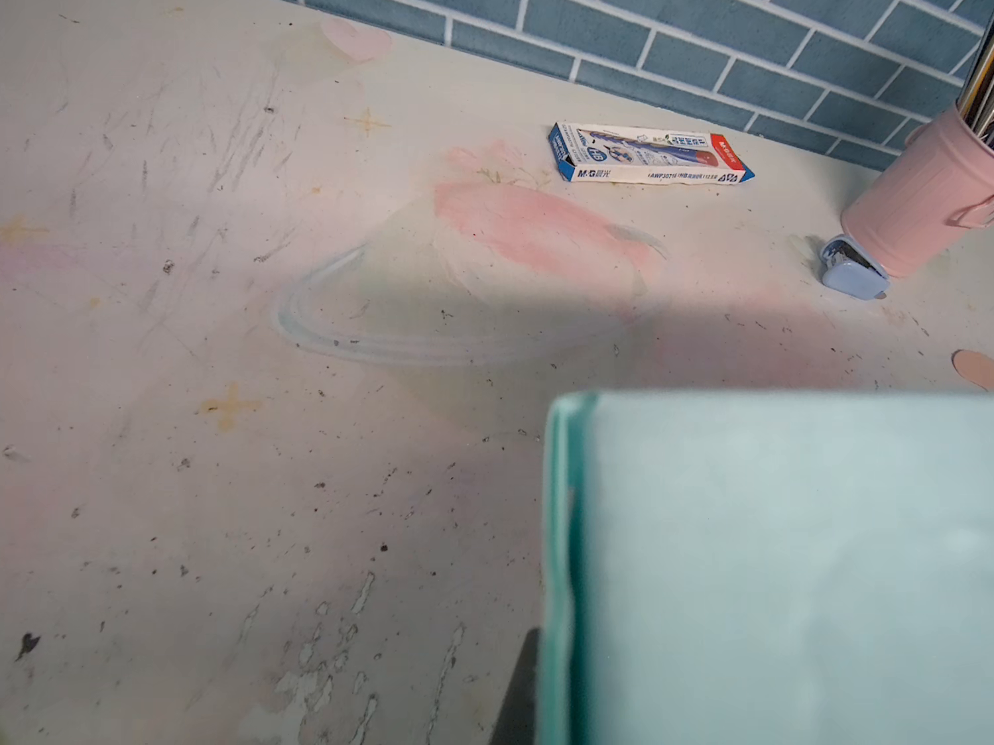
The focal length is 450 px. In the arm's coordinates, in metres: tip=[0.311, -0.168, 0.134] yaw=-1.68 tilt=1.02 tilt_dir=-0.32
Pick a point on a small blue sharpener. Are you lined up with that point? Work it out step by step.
Small blue sharpener: pixel (853, 274)
Going straight down, the gripper lands at: (461, 658)
Gap right in the picture ≈ 0.311 m
Gap up in the picture ≈ 0.276 m
Picture right, in the arm's axes = (cos(yaw), sin(yaw)) = (cos(-1.68), sin(-1.68)) = (-0.109, -0.994)
Picture up, in the arm's axes = (-sin(yaw), cos(yaw)) = (0.994, -0.109)
Move = gap right · picture right + gap up · picture up = 0.311 · (-0.109, -0.994) + 0.276 · (0.994, -0.109) = (0.240, -0.339) m
Target = tip + move = (0.311, -0.168) + (0.240, -0.339) = (0.551, -0.507) m
Distance to move = √(0.240² + (-0.339)²) = 0.415 m
Lined up (within 0.02 m)? 0.415 ≥ 0.02, so no
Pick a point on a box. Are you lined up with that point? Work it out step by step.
Box: pixel (601, 152)
Going straight down, the gripper lands at: (461, 658)
Gap right in the picture ≈ 0.075 m
Gap up in the picture ≈ 0.341 m
Picture right, in the arm's axes = (cos(yaw), sin(yaw)) = (cos(-1.68), sin(-1.68)) = (-0.109, -0.994)
Picture up, in the arm's axes = (-sin(yaw), cos(yaw)) = (0.994, -0.109)
Move = gap right · picture right + gap up · picture up = 0.075 · (-0.109, -0.994) + 0.341 · (0.994, -0.109) = (0.331, -0.112) m
Target = tip + move = (0.311, -0.168) + (0.331, -0.112) = (0.642, -0.280) m
Distance to move = √(0.331² + (-0.112)²) = 0.349 m
Lined up (within 0.02 m)? 0.349 ≥ 0.02, so no
